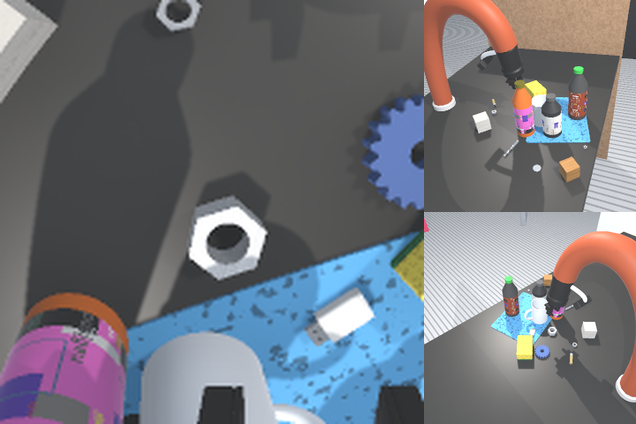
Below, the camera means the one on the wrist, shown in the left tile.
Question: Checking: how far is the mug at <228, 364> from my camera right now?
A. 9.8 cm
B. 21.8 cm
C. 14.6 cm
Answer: B

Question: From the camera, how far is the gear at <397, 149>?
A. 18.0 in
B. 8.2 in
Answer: B

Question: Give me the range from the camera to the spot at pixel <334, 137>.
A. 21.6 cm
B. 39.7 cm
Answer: A

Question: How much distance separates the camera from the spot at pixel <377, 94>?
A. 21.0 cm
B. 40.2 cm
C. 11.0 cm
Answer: A

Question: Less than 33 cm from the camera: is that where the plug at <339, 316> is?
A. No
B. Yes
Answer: B

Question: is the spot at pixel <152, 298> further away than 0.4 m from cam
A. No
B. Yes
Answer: A

